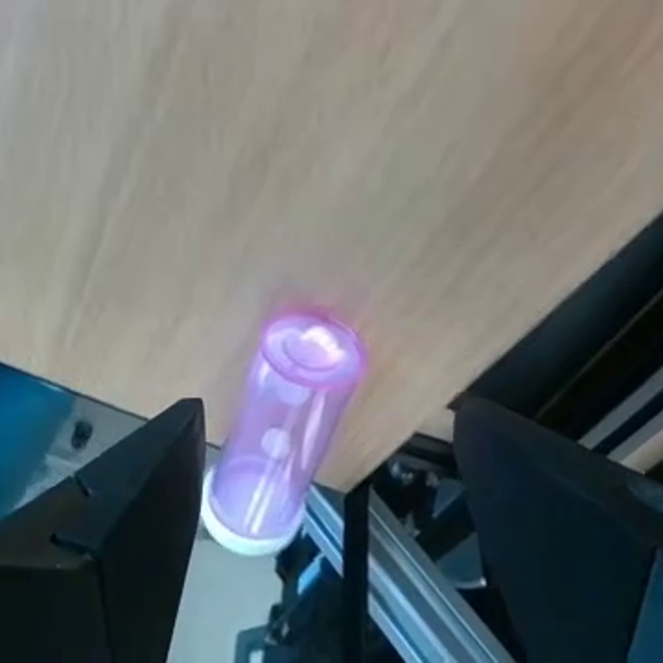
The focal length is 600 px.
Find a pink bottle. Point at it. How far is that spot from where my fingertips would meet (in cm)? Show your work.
Where the fingertips would meet: pixel (347, 433), depth ~ 10.9 cm
Pink bottle: pixel (282, 428), depth ~ 14.1 cm
Ahead = object depth - fingertip depth = 14.1 - 10.9 = 3.2 cm
Right of the fingertips ~ -1.2 cm
Down from the fingertips ~ 0.4 cm
Distance = sqrt(ahead**2 + right**2 + down**2) = sqrt(3.2**2 + (-1.2)**2 + 0.4**2) = 3.4 cm
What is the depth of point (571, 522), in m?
0.071
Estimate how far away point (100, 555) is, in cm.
6.1
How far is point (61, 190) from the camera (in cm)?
11.8
